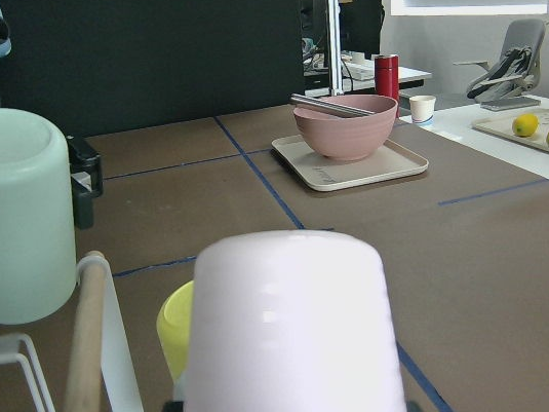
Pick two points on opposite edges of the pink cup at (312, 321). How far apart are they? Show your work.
Physical size ~ 5.2 cm
Opposite edges: (192, 321), (392, 321)
Size in pixels = 392 - 192 = 200 px
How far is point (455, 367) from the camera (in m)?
0.405
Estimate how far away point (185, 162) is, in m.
1.017
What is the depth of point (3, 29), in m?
0.349
